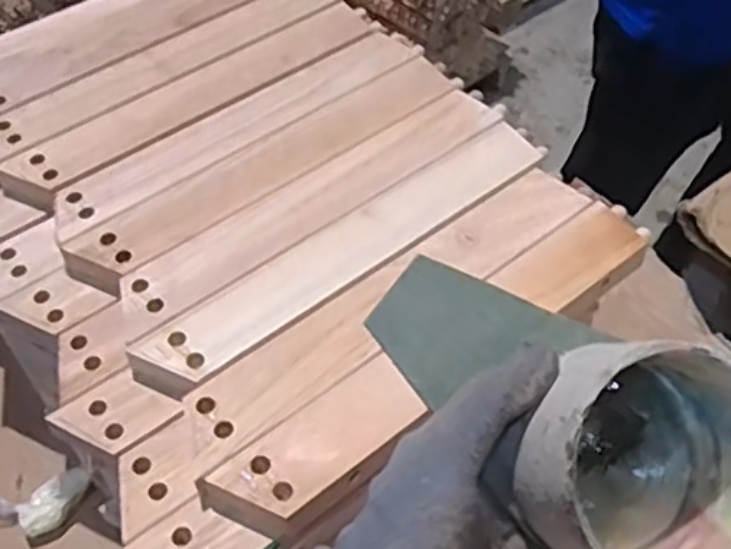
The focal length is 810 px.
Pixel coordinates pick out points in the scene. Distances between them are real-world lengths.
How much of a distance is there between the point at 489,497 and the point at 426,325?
2.53 inches

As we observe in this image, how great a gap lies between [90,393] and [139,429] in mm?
37

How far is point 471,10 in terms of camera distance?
5.825 ft

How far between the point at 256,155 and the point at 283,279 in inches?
4.19

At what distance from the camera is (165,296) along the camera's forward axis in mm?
460

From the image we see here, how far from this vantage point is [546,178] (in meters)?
0.525

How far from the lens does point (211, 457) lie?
403 mm

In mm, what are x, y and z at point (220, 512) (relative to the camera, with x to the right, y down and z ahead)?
(-73, 120, 408)

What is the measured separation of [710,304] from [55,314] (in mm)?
612

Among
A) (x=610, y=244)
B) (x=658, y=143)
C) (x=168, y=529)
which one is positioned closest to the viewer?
(x=168, y=529)

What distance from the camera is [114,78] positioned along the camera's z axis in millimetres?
585

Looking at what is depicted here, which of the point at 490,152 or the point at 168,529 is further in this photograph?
the point at 490,152

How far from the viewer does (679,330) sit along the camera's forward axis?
2.189ft

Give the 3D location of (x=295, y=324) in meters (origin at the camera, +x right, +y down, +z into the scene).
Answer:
(-0.039, 0.028, 0.451)

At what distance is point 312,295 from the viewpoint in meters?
0.462

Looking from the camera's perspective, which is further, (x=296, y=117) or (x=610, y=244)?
(x=296, y=117)

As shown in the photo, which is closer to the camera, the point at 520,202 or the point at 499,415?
the point at 499,415

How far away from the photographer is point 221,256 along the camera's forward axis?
1.571ft

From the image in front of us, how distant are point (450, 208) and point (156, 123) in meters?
0.209

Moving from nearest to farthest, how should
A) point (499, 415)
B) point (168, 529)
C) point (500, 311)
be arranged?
point (499, 415) < point (500, 311) < point (168, 529)

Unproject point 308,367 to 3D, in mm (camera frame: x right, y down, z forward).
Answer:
(-31, 50, 434)

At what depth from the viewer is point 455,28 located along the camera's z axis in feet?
5.843

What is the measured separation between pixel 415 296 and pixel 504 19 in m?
1.988
